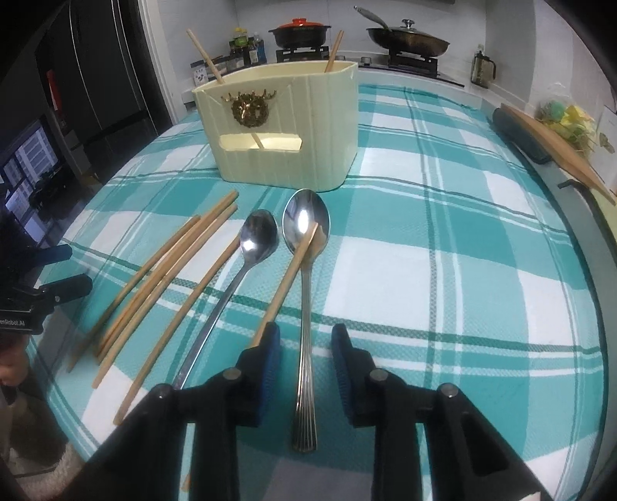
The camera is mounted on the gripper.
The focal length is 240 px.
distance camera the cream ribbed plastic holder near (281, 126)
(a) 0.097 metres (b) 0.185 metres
b
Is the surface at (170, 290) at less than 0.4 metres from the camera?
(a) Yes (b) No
a
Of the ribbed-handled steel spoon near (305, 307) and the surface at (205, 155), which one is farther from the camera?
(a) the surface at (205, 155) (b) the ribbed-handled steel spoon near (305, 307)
a
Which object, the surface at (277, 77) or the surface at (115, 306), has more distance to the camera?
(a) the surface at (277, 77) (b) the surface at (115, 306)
b
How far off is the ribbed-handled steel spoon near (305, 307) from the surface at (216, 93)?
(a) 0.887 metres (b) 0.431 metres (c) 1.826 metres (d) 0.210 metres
d
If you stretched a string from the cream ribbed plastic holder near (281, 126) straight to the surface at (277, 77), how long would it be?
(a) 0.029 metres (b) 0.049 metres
b
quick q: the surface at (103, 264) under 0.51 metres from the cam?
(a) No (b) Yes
b
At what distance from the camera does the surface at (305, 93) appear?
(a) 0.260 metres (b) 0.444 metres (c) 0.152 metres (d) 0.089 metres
c
